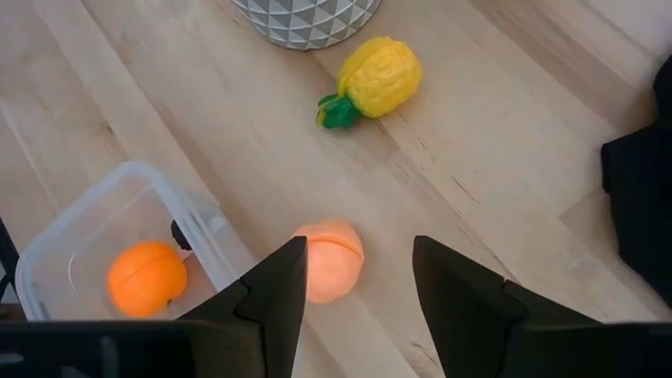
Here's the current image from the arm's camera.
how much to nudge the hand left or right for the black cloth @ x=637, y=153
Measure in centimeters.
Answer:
17.6 right
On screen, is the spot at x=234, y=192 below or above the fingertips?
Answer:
above
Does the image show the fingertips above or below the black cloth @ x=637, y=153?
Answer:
below
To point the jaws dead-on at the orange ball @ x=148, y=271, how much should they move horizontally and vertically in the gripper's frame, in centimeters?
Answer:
14.2 left and 8.2 down
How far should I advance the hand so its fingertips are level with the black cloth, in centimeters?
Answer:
10.6
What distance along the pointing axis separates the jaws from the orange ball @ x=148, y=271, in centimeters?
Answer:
10.8
